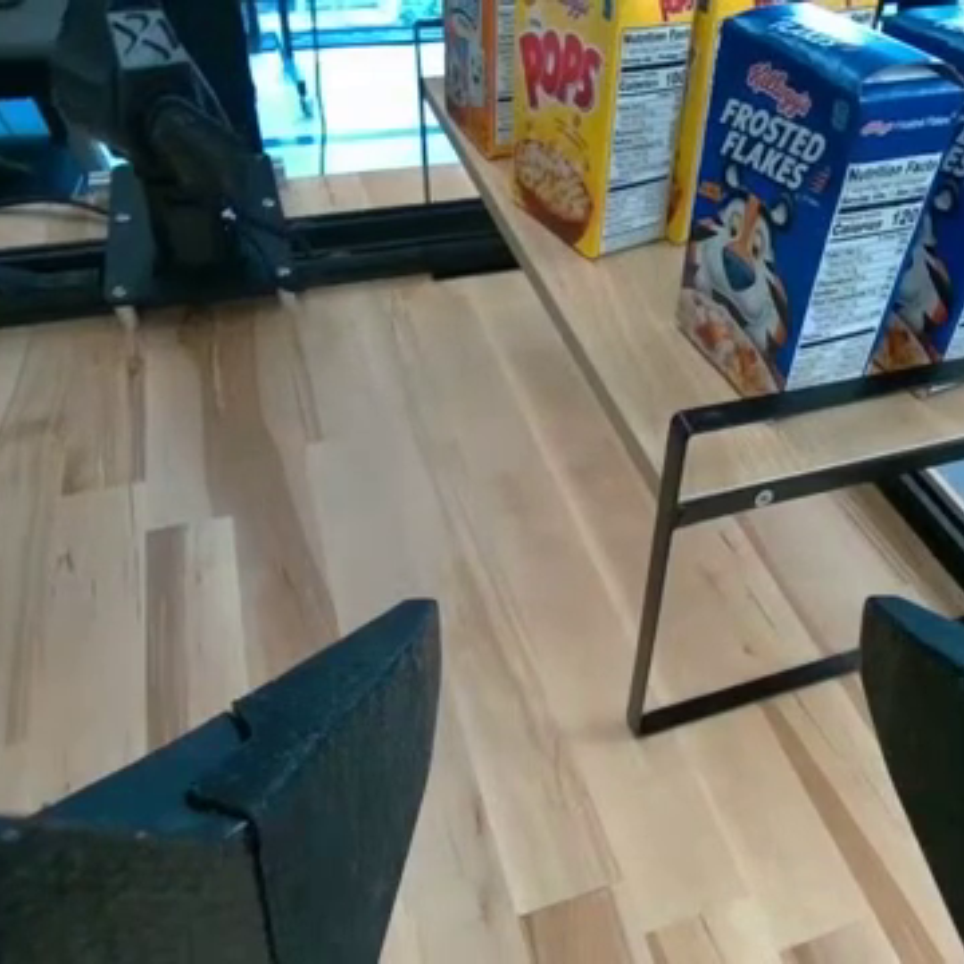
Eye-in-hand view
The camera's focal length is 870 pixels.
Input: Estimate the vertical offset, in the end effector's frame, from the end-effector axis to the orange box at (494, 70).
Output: up by 3.8 inches
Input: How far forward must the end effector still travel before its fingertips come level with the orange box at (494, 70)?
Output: roughly 15.4 inches
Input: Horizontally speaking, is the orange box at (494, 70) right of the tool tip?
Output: no
